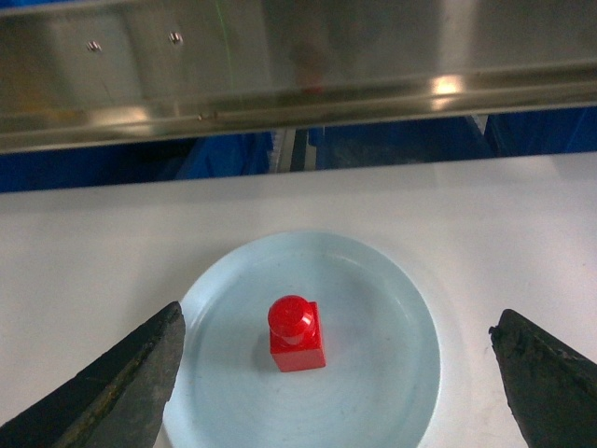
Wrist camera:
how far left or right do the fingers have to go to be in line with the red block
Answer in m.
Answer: 0.017 to the left
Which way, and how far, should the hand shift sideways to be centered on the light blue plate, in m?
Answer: 0.033 to the right
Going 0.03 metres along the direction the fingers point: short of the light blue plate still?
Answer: Yes
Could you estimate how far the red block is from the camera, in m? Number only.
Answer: 0.223
